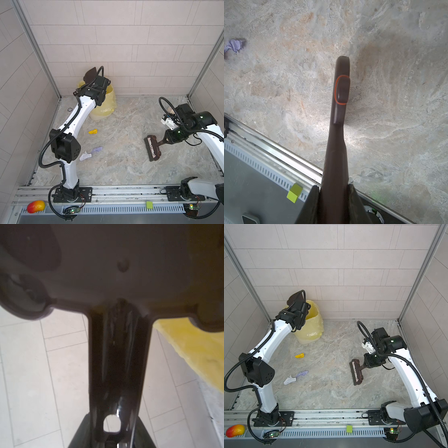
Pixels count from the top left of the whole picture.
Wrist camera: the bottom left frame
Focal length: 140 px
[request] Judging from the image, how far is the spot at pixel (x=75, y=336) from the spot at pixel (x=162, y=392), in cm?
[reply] 33.6 centimeters
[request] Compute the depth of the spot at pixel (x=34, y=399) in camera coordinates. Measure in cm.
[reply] 36.6 centimeters
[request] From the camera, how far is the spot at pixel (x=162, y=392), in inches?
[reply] 17.4 inches
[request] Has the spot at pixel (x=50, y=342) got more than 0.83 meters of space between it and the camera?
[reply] Nope
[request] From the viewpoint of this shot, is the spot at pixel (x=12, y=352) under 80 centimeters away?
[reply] Yep
